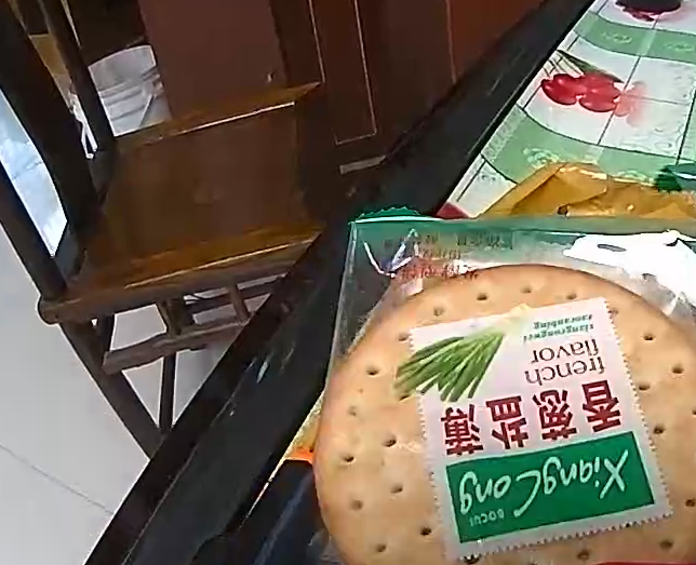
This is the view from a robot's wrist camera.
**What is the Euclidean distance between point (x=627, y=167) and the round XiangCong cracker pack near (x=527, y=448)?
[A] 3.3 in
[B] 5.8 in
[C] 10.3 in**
C

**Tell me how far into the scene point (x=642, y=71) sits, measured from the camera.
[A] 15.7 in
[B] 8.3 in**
A

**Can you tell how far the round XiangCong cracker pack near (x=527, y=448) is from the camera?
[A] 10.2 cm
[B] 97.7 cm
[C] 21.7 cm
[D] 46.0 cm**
A

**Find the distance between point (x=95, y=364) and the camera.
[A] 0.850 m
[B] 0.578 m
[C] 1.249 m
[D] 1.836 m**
A

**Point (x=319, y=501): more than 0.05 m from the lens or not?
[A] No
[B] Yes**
B

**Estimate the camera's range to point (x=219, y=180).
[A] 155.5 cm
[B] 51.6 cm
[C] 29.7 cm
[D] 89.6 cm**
D

